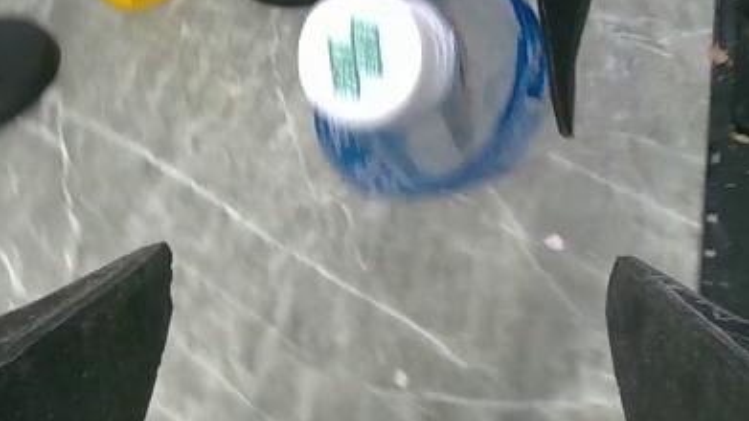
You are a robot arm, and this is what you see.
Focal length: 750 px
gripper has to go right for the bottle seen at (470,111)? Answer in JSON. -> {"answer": true}
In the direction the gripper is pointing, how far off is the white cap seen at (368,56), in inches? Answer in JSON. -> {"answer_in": 1.6}
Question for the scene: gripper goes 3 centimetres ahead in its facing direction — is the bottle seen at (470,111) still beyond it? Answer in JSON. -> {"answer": true}
